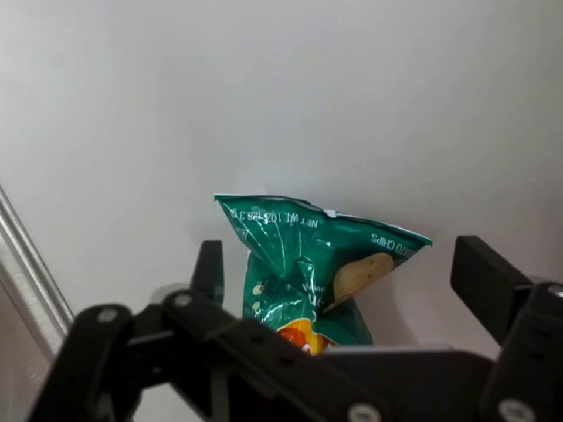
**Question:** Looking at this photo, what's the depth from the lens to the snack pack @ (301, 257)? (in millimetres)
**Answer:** About 237 millimetres from the camera.

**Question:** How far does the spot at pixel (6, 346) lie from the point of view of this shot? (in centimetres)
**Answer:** That's 31 centimetres.

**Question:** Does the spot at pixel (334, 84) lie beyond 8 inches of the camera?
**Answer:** yes

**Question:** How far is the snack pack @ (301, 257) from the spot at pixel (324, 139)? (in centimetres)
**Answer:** Somewhere around 9 centimetres.

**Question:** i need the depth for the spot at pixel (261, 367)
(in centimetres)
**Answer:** That's 8 centimetres.

